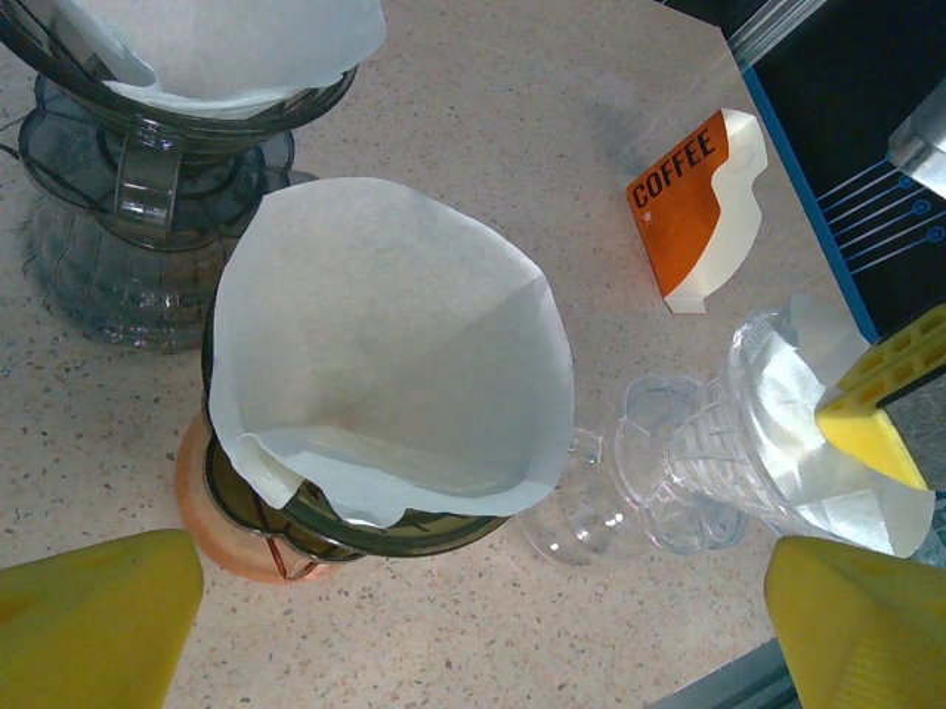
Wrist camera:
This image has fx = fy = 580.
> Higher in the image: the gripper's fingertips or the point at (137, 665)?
The gripper's fingertips.
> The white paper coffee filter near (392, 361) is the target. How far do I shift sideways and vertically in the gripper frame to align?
32 millimeters left and 23 millimeters down.
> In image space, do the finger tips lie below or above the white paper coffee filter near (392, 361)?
Below.
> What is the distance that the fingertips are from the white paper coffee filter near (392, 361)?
121 millimeters.
